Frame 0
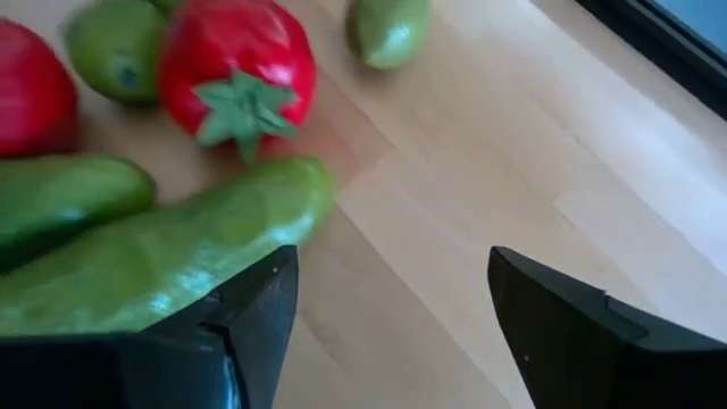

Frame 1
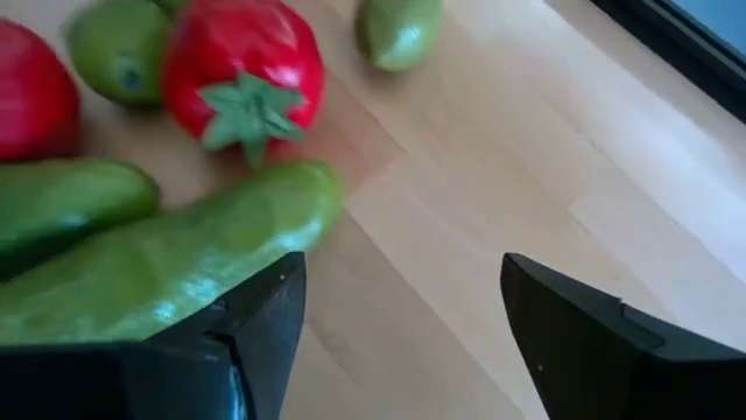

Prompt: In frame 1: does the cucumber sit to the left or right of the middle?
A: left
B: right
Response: A

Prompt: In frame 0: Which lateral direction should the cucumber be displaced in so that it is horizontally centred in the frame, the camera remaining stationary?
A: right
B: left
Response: A

